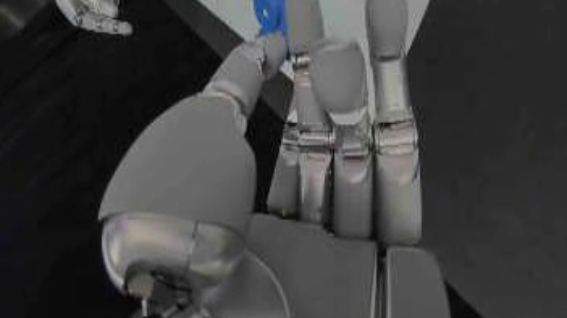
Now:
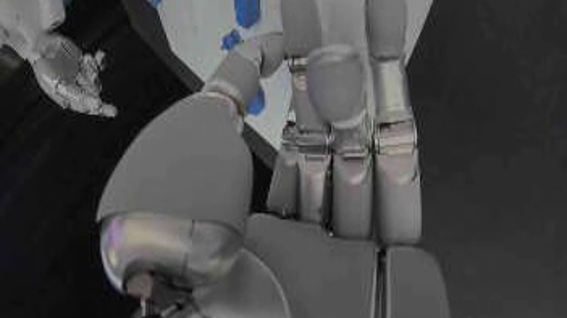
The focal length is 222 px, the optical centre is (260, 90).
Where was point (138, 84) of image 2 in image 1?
[149, 51]
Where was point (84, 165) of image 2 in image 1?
[86, 123]
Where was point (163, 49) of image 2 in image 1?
out of view
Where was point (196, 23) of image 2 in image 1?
out of view
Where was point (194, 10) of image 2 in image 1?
out of view
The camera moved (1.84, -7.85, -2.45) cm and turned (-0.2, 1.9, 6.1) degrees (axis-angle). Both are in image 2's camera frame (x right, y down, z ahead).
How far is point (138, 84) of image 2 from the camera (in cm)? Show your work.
Same point in image 1: (149, 51)
Lens distortion: too large to triangulate
Depth ≈ 106.3 cm
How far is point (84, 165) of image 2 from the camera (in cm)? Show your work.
Same point in image 1: (86, 123)
Lens distortion: too large to triangulate
Depth ≈ 80.1 cm
